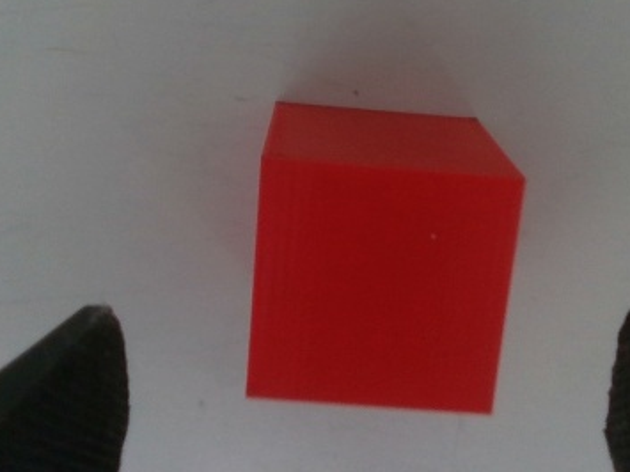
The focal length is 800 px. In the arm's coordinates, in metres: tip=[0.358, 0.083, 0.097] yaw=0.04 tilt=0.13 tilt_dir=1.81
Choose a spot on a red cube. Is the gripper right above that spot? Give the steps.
Red cube: pixel (385, 256)
Going straight down, the gripper lands at: (369, 284)
Error right in the picture: about 0.003 m
Error up in the picture: about 0.006 m
Picture right, in the arm's axes = (cos(yaw), sin(yaw)) = (cos(0.04), sin(0.04)) = (0.999, 0.040)
Picture up, in the arm's axes = (-sin(yaw), cos(yaw)) = (-0.040, 0.999)
Move = error right * picture right + error up * picture up = 0.003 * (0.999, 0.040) + 0.006 * (-0.040, 0.999) = (0.003, 0.006) m
Goal = tip + move = (0.358, 0.083) + (0.003, 0.006) = (0.361, 0.089) m
Length of the move = sqrt(0.003^2 + 0.006^2) = 0.007 m
Lined up (within 0.02 m)? 0.007 < 0.02, so yes
